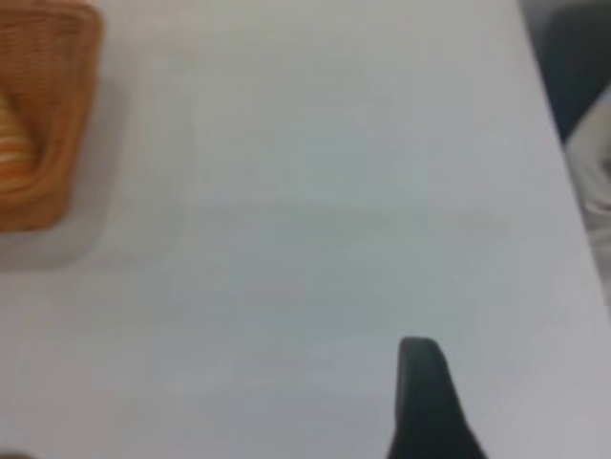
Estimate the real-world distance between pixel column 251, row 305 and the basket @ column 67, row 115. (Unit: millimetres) Approx. 194 millimetres
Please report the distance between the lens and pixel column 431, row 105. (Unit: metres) Approx. 0.572 metres
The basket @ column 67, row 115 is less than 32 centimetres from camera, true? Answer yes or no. No
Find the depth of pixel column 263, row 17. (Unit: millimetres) Approx. 620 millimetres
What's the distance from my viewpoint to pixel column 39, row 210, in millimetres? Approx. 423 millimetres
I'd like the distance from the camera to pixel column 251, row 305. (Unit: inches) Approx. 17.8 inches
